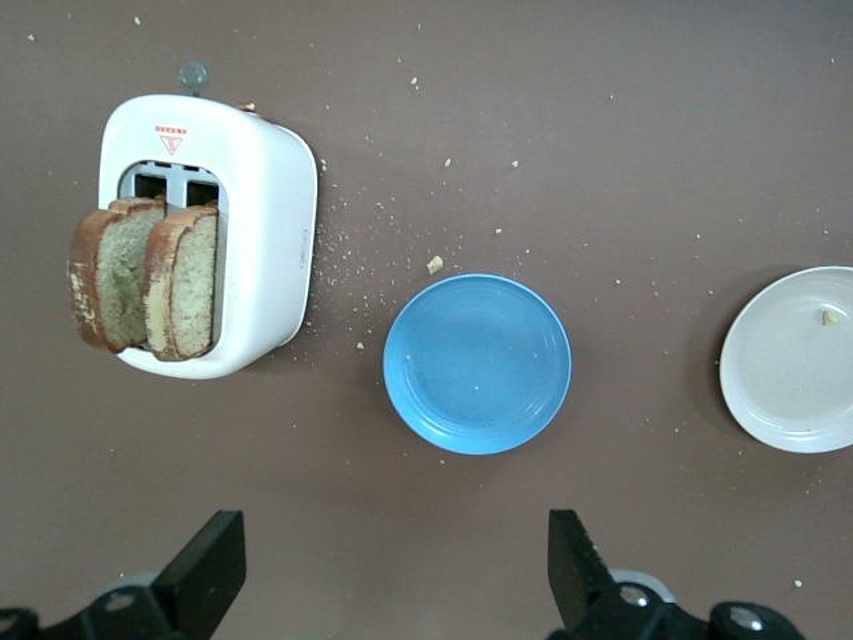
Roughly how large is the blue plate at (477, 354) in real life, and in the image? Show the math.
Real size ~ 19.8 cm
Opposite edges: (384, 364), (571, 364)
Size in the image = 571 - 384 = 187 px
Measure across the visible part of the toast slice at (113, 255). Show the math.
Real size ~ 10.6 cm
Opposite edges: (99, 347), (122, 199)
Size in the image = sqrt((122 - 99)**2 + (347 - 199)**2) = 150 px
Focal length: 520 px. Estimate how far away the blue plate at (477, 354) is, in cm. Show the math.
Distance from the camera = focal length * real size / size in the image = 520 * 19.8 / 187 = 55.1 cm
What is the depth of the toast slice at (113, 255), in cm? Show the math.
Distance from the camera = focal length * real size / size in the image = 520 * 10.6 / 150 = 36.7 cm
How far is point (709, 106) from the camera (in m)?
0.503
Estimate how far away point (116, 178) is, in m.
0.391
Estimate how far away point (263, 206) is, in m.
0.406
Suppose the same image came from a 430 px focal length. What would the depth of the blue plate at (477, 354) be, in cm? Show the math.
Distance from the camera = focal length * real size / size in the image = 430 * 19.8 / 187 = 45.5 cm
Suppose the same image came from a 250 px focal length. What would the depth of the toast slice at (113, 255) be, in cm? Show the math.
Distance from the camera = focal length * real size / size in the image = 250 * 10.6 / 150 = 17.7 cm
